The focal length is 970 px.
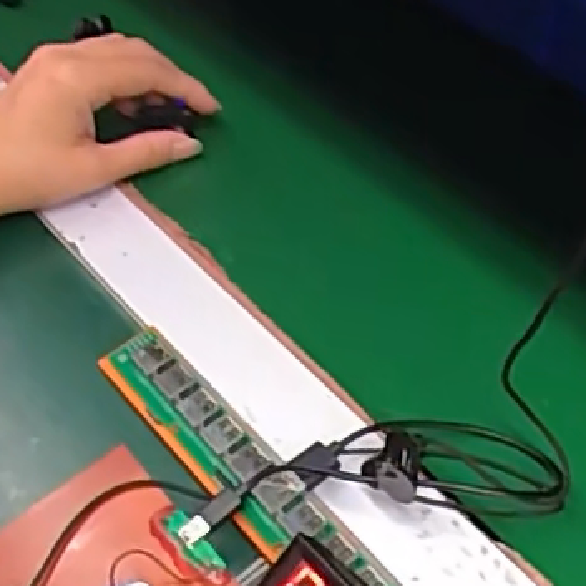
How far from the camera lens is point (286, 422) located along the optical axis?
15.78 inches

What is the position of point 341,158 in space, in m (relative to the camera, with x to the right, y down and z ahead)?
(0.026, -0.072, 0.519)

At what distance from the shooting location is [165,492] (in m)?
0.375

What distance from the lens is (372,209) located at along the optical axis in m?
0.490

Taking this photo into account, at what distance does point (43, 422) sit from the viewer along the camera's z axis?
422 millimetres

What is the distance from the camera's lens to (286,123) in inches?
21.25

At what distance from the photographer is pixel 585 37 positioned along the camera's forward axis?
478 mm

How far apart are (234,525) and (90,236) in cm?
17.9

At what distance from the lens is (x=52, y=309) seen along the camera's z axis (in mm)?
459

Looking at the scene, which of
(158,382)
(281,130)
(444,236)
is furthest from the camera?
(281,130)

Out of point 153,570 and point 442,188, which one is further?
point 442,188

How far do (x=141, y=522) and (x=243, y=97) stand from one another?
27.1 cm

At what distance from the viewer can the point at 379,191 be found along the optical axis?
1.632 feet

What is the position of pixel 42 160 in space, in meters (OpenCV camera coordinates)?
(-0.122, -0.064, 0.469)

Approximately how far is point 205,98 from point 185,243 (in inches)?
3.28

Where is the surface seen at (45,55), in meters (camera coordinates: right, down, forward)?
(-0.121, -0.116, 0.473)

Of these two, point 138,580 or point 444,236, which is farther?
point 444,236

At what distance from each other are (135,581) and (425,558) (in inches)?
4.28

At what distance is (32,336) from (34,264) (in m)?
0.043

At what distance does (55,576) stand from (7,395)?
4.22 inches

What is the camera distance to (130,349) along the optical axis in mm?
418

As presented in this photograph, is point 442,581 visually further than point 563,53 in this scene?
No

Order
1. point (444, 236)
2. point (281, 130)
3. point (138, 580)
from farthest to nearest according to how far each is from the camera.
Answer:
1. point (281, 130)
2. point (444, 236)
3. point (138, 580)
